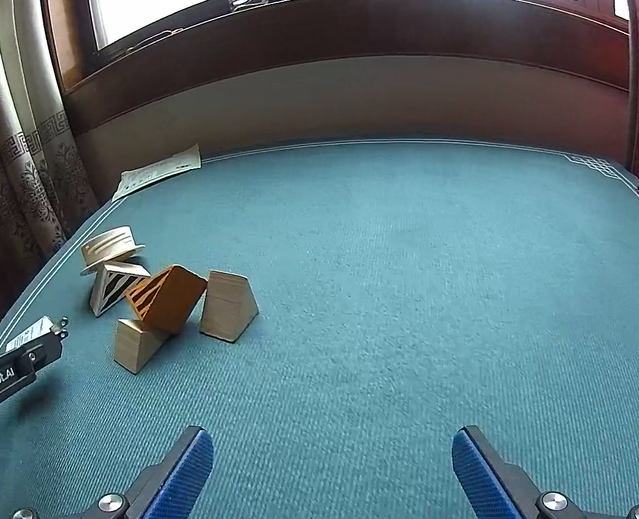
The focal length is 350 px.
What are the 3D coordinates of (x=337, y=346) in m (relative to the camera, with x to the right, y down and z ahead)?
(0.010, 0.047, 0.182)

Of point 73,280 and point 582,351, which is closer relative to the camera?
point 582,351

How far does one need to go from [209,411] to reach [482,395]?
136mm

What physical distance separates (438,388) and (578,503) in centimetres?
8.9

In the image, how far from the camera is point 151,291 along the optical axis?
193 millimetres

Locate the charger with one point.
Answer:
[32, 333]

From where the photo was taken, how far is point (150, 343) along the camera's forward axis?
195 mm

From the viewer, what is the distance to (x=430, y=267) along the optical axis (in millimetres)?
225

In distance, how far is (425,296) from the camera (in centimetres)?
20.4

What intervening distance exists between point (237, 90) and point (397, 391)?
0.537 m

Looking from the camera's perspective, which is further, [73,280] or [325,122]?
[325,122]

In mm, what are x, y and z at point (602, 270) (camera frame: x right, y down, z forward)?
(211, -5, 202)

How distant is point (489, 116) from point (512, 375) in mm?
457

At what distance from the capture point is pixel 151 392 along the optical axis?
0.569ft

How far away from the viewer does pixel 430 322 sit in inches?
7.33

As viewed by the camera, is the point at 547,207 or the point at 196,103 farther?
the point at 196,103

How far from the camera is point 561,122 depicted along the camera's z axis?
1.427 ft

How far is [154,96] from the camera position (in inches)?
21.48
